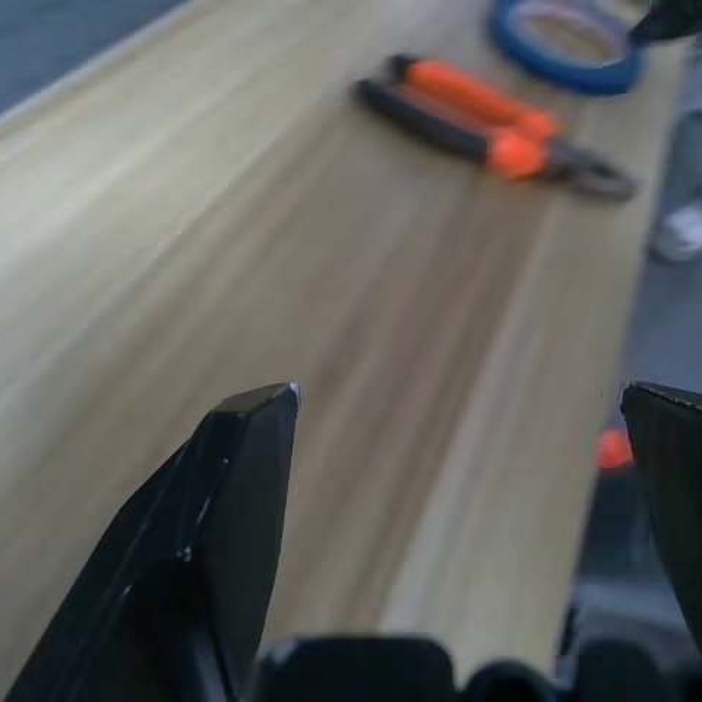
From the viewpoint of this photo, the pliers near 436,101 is 0.325 m away.
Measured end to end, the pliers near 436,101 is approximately 0.153 m.
